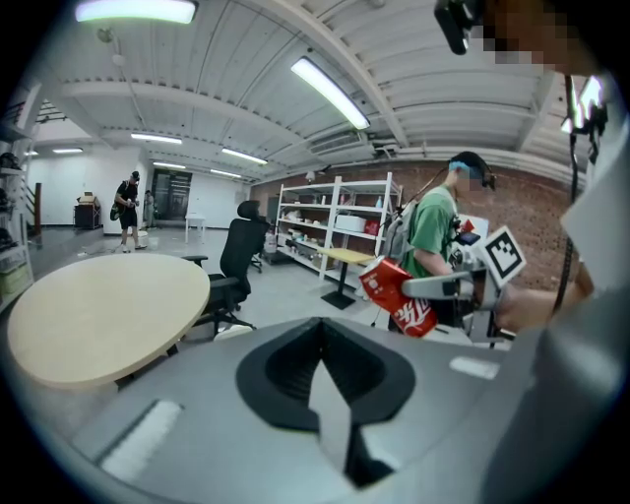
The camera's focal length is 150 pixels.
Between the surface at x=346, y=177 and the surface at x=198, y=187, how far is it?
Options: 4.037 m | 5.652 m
5.652 m
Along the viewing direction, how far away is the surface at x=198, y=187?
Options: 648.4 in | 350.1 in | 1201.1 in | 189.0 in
189.0 in
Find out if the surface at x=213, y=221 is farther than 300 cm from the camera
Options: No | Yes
Yes
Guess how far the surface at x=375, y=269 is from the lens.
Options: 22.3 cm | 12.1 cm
22.3 cm
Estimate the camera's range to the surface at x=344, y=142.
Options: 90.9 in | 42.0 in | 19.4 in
90.9 in
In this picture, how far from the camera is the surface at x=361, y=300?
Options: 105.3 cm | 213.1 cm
213.1 cm
